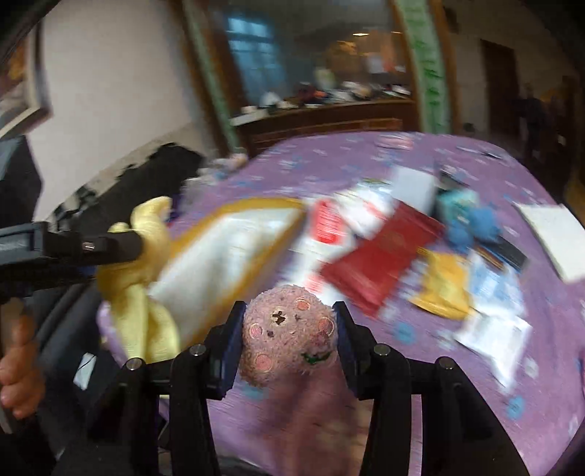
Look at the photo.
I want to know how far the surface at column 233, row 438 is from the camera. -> 0.120 m.
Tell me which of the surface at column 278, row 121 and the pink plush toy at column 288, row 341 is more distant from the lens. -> The surface at column 278, row 121.
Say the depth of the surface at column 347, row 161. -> 0.530 m.
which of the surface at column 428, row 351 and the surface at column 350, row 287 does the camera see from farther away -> The surface at column 350, row 287.
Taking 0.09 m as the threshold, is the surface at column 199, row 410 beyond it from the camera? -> No.
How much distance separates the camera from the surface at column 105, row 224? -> 0.861 m.
